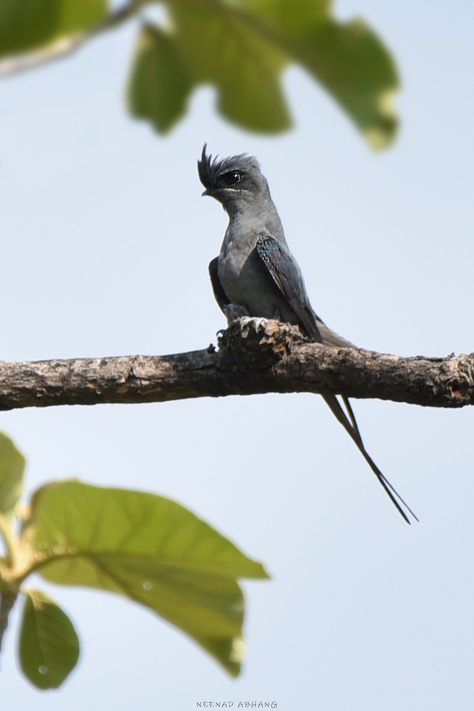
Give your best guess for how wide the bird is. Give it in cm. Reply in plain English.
I'd put it at 5.1 cm.
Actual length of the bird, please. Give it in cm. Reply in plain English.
About 25.3 cm.
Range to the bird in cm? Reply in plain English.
It's 67.7 cm away.
